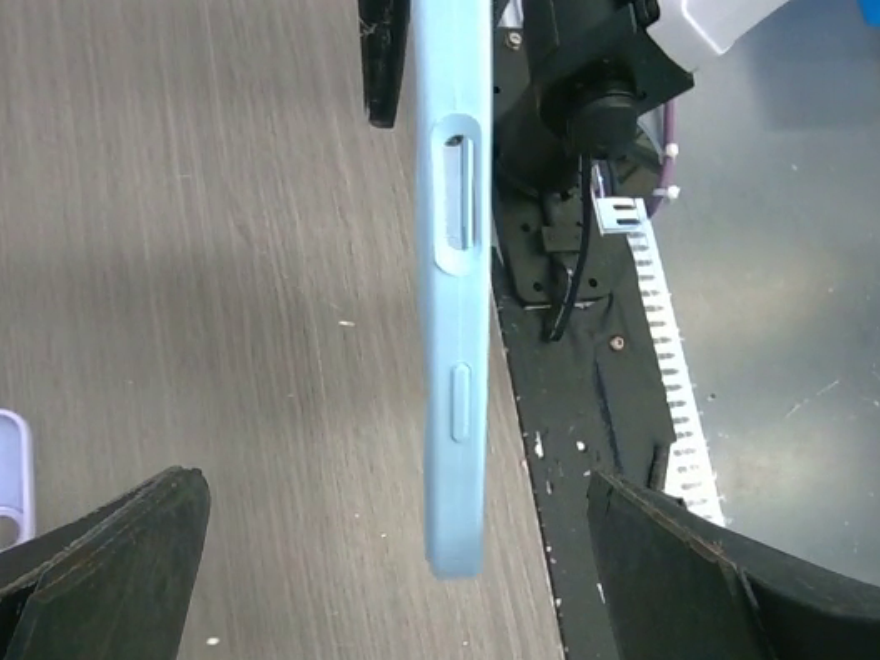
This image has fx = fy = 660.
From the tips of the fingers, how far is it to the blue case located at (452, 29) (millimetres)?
91
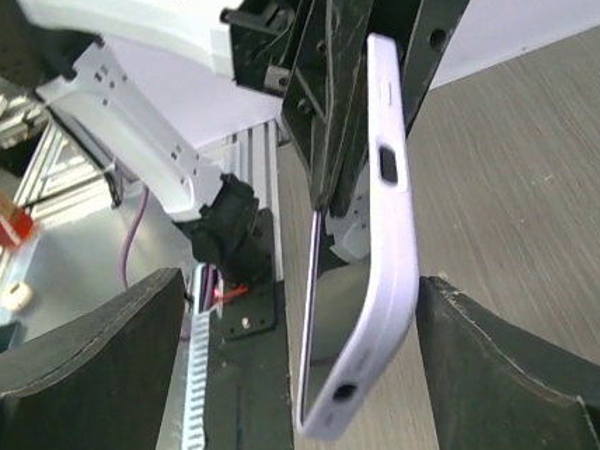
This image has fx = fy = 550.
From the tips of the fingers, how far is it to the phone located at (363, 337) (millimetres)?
29
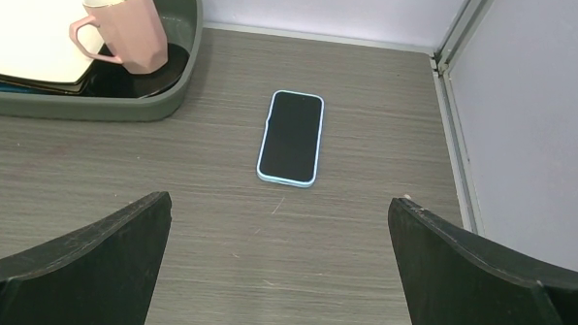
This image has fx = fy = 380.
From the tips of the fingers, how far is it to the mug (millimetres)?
417
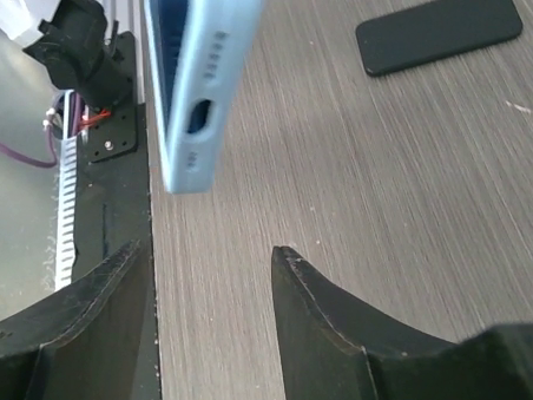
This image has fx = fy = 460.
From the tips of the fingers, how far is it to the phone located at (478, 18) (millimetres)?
442
